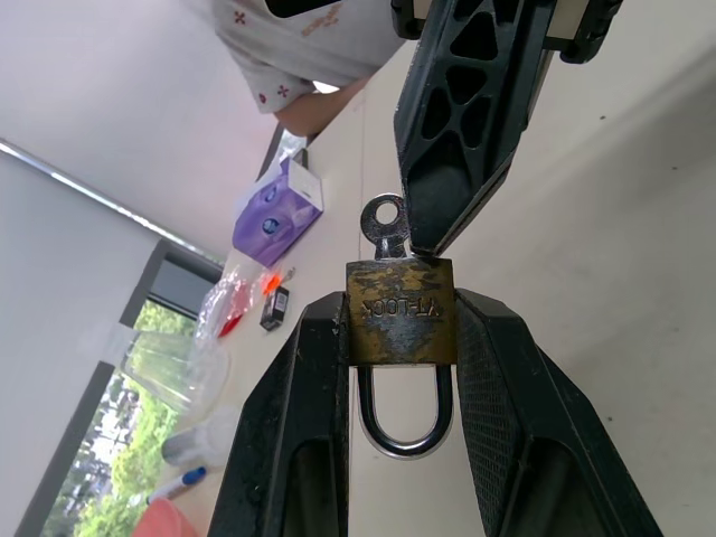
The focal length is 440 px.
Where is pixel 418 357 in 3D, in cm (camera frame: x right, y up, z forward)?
(1.2, -1.8, 9.1)

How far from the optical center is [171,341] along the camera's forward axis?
54.1cm

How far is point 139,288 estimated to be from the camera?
0.910 m

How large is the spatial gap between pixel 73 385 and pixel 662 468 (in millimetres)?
818

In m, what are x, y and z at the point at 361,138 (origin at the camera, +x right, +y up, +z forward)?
(0.004, 0.178, 0.590)

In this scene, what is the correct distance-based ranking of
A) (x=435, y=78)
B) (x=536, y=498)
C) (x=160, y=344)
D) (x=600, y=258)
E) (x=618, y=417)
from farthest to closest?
(x=160, y=344)
(x=600, y=258)
(x=618, y=417)
(x=435, y=78)
(x=536, y=498)

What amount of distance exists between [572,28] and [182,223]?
1.104 m

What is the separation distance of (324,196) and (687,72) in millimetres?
418

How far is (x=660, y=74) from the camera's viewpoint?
0.828 feet

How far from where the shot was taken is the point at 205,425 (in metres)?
0.465

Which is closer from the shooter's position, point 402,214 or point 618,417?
point 402,214

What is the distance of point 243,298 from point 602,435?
59.2 cm

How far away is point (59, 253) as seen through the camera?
2.762 feet

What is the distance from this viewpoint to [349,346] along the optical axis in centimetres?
9.4

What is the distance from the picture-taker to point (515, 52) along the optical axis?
0.299 feet

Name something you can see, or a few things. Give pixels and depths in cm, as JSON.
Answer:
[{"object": "brass padlock", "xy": [399, 313], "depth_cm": 9.4}, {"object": "key", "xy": [387, 223], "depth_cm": 10.8}]

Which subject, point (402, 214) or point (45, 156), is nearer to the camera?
point (402, 214)

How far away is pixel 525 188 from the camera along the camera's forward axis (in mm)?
294
